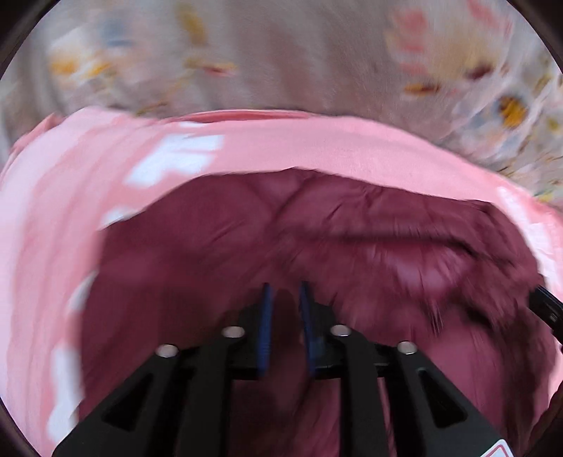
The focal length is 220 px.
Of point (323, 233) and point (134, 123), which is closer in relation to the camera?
point (323, 233)

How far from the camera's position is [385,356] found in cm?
6.7

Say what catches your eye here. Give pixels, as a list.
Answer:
- jacket (352, 246)

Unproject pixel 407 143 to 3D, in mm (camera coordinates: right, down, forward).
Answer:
(166, -125, 237)

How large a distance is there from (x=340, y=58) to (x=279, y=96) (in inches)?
3.77

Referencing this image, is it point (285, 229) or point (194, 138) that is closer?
point (285, 229)

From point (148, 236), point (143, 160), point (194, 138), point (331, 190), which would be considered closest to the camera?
point (148, 236)

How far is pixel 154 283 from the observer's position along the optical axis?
122mm

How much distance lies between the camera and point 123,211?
0.537 feet

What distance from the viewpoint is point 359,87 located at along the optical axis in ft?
0.67

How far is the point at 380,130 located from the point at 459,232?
0.17 m

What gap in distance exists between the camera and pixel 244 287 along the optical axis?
126 mm

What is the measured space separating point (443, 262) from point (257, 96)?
0.922 ft

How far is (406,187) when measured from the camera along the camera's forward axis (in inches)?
7.64

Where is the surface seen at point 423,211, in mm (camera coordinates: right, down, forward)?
(126, -22, 165)

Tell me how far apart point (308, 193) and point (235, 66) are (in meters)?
0.19

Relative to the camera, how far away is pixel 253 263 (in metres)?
0.14

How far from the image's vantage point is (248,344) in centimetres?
7.4
